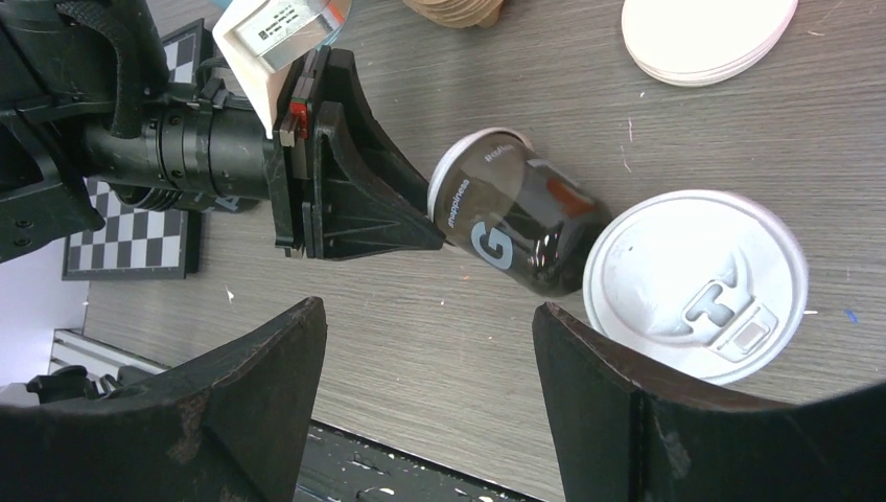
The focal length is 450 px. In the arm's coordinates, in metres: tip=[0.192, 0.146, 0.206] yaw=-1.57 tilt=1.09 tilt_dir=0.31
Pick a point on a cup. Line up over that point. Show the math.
Cup: pixel (512, 211)
Spot straight below the gripper: (571, 314)
Gap right in the picture ≈ -0.007 m
Gap up in the picture ≈ 0.056 m
Picture right, in the arm's axes = (cos(yaw), sin(yaw)) = (cos(-1.57), sin(-1.57)) = (0.001, -1.000)
Picture up, in the arm's axes = (-sin(yaw), cos(yaw)) = (1.000, 0.001)
Move = gap right · picture right + gap up · picture up = -0.007 · (0.001, -1.000) + 0.056 · (1.000, 0.001) = (0.056, 0.007) m
New position = tip + move = (0.192, 0.146) + (0.056, 0.007) = (0.248, 0.153) m
Length of the move = √(0.056² + 0.007²) = 0.056 m
Lined up before the move (within 0.02 m)? 0.056 ≥ 0.02, so no
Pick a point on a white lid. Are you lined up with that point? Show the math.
White lid: pixel (691, 37)
Spot straight below the gripper: (571, 314)
Gap right in the picture ≈ 0.087 m
Gap up in the picture ≈ 0.166 m
Picture right, in the arm's axes = (cos(yaw), sin(yaw)) = (cos(-1.57), sin(-1.57)) = (0.001, -1.000)
Picture up, in the arm's axes = (-sin(yaw), cos(yaw)) = (1.000, 0.001)
Move = gap right · picture right + gap up · picture up = 0.087 · (0.001, -1.000) + 0.166 · (1.000, 0.001) = (0.166, -0.087) m
New position = tip + move = (0.192, 0.146) + (0.166, -0.087) = (0.358, 0.059) m
Length of the move = √(0.166² + (-0.087)²) = 0.187 m
Lined up (within 0.02 m)? 0.187 ≥ 0.02, so no
